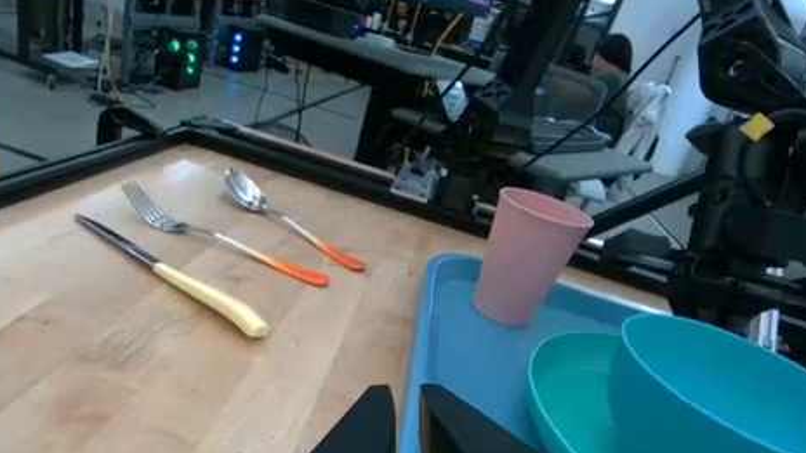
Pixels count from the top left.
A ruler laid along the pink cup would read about 5.1 in.
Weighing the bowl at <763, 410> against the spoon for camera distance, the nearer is the bowl.
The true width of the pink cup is 2.7 in.
